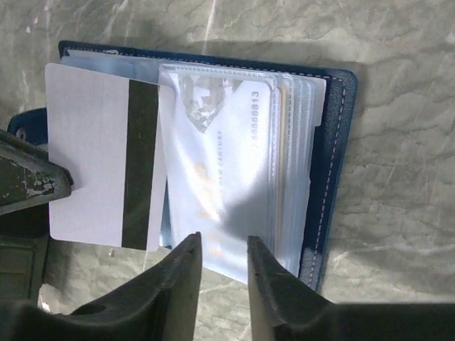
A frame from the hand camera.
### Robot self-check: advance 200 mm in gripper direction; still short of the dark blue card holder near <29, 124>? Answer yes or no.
No

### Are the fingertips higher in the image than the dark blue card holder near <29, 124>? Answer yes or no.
No

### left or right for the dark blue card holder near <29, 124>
Left

